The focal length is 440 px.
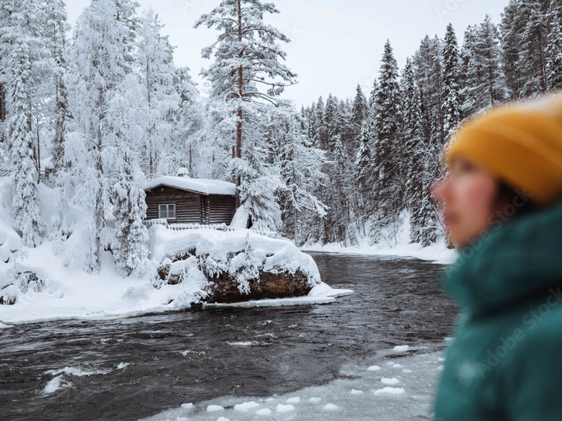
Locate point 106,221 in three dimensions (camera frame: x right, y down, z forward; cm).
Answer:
(-876, 58, 2241)

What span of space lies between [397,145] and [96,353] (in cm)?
4412

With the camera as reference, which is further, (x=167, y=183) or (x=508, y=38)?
(x=508, y=38)

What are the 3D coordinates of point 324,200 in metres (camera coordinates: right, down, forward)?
(6.40, -1.49, 63.59)

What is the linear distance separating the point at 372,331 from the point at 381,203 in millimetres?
40508

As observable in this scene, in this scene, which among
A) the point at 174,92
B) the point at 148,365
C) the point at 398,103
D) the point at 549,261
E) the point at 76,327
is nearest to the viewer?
the point at 549,261

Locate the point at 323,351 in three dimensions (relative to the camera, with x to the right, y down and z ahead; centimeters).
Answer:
(101, 334, 1018)

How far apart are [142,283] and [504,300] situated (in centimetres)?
1953

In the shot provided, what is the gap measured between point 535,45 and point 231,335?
3781 cm

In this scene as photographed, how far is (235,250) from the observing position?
62.7ft

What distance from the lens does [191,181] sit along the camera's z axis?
98.2 ft

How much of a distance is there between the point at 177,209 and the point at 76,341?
1894 centimetres

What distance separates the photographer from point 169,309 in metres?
17.7

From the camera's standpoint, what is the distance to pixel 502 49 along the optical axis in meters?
46.7

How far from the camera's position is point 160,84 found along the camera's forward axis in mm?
37995

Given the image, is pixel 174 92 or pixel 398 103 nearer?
pixel 174 92

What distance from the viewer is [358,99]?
6722cm

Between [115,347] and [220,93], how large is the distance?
65.2ft

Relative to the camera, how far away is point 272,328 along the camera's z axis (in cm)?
1301

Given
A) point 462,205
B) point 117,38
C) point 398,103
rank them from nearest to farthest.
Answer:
point 462,205 → point 117,38 → point 398,103

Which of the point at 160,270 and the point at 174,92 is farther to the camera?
the point at 174,92

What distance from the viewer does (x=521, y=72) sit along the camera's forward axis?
39590 millimetres

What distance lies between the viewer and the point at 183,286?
61.5 feet
